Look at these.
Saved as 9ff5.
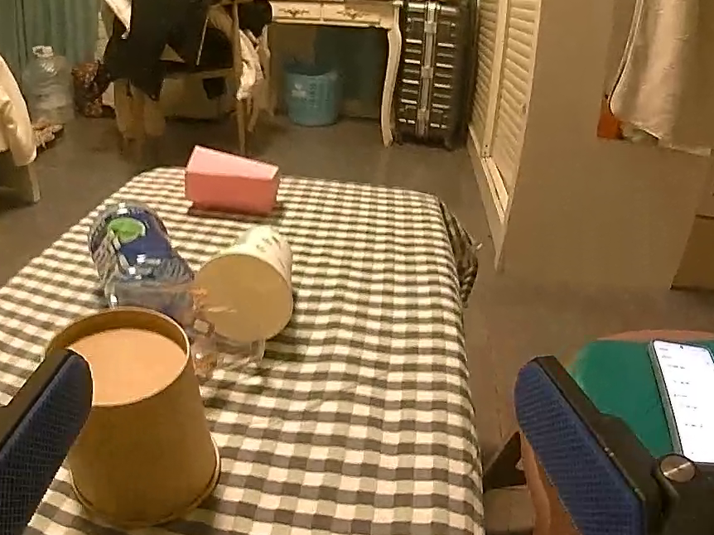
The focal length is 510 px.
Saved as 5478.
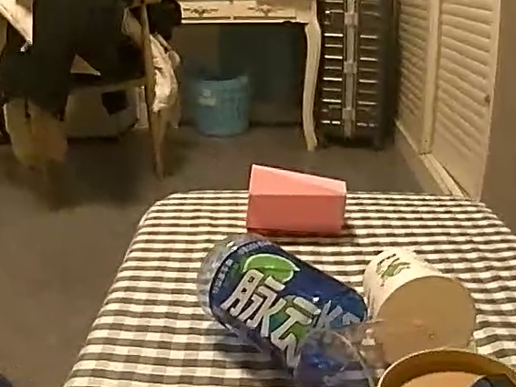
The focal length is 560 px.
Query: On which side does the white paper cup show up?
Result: Right
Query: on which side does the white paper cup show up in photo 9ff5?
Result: Left
